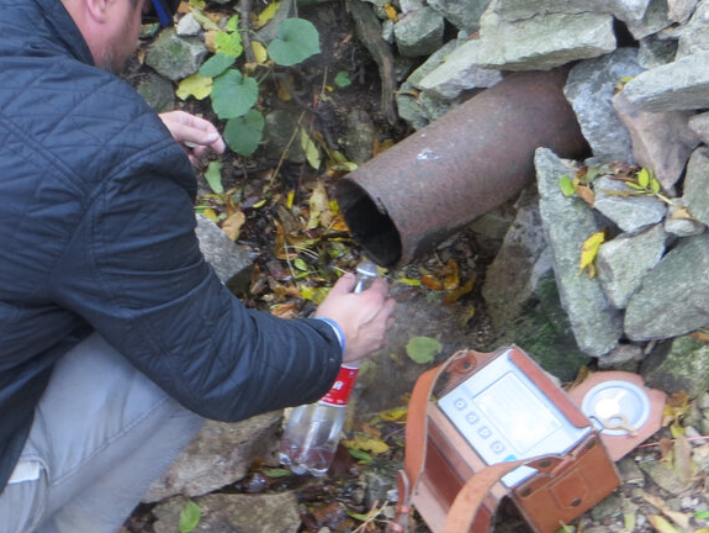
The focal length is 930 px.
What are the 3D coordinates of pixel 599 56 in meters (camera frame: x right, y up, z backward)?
(0.69, 0.60, -2.86)

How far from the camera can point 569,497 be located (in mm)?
2474

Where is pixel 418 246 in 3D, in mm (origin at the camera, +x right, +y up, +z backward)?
(182, 57, -2833)

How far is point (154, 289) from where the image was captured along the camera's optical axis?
188 cm

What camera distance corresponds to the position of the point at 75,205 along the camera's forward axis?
171cm

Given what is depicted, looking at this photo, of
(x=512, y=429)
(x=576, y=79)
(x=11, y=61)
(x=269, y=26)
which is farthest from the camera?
(x=269, y=26)

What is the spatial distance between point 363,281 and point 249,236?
1035mm

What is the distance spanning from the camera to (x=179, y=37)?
3.56 metres

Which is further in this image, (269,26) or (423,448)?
(269,26)

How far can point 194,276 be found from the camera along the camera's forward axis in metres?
1.98

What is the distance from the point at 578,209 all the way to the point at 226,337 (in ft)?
4.01

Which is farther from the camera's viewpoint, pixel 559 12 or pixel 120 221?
pixel 559 12

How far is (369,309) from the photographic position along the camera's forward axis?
2.51 meters

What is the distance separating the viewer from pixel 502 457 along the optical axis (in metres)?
2.45

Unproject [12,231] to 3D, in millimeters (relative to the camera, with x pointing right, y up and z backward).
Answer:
(-643, 68, -1693)

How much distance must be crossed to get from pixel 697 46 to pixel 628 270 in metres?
0.60

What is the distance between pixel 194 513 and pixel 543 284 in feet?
4.25

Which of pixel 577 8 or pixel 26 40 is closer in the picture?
pixel 26 40

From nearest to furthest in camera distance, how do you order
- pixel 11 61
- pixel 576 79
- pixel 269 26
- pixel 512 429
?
pixel 11 61, pixel 512 429, pixel 576 79, pixel 269 26

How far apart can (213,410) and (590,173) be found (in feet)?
4.47

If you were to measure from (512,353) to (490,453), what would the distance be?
0.27 meters

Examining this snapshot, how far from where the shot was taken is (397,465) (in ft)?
9.72

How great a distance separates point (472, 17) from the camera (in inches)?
131
